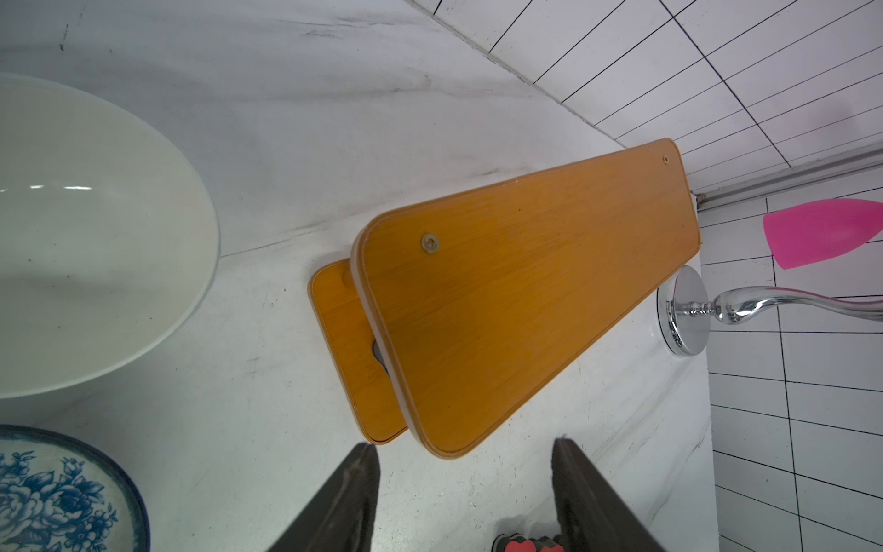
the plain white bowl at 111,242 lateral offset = Left by 19.4 centimeters
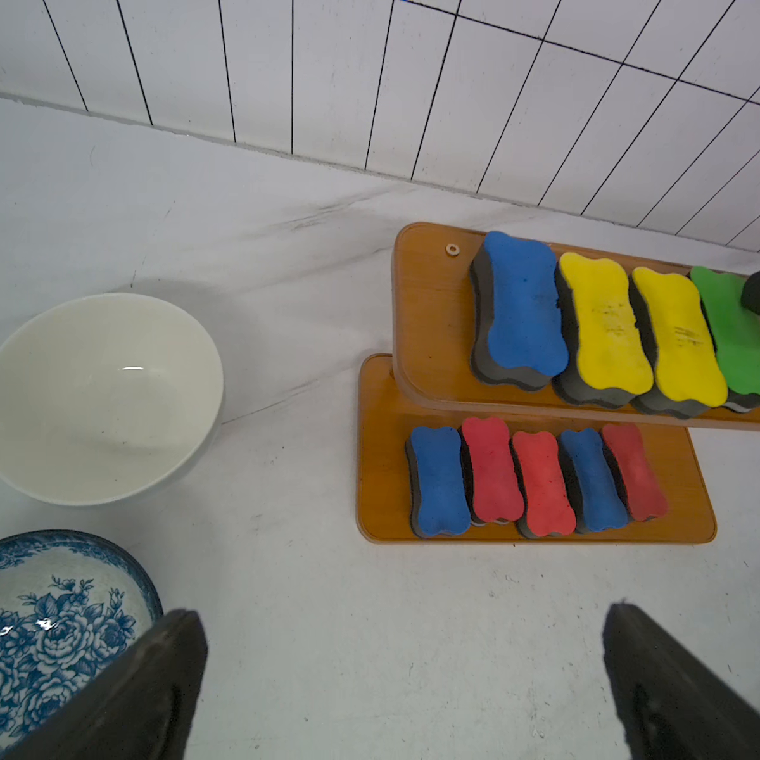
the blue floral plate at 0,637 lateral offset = Left by 19.9 centimeters
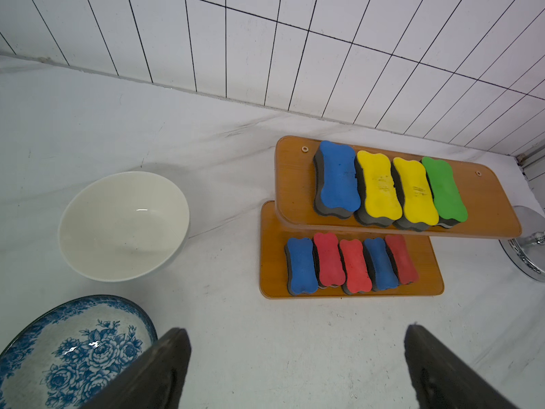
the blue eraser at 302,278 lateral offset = Right by 1.6 centimeters
